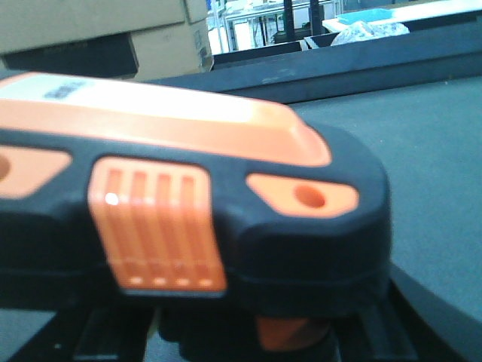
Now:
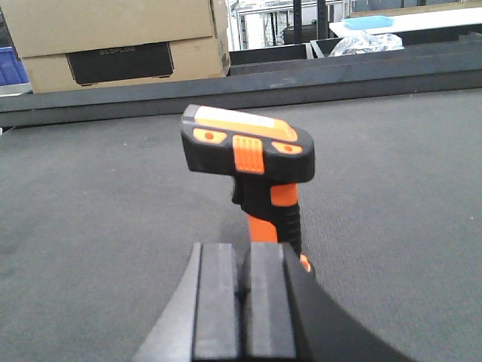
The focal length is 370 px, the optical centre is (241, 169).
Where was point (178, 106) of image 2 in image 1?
hidden
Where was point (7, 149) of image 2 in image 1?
out of view
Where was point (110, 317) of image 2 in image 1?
out of view
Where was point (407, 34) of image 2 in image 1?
[412, 23]
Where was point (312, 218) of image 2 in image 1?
hidden
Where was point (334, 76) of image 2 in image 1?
[344, 64]
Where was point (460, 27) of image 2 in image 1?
[472, 13]
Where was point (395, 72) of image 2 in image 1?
[423, 54]
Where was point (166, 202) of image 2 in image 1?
hidden
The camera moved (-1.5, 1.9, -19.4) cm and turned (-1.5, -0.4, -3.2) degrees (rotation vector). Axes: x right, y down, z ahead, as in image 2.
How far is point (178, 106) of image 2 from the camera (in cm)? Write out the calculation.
Same point in image 1: hidden, so can't triangulate
Depth ≈ 89.7 cm
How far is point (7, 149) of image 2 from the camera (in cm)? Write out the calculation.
Same point in image 1: out of view, so can't triangulate
Depth ≈ 83.3 cm
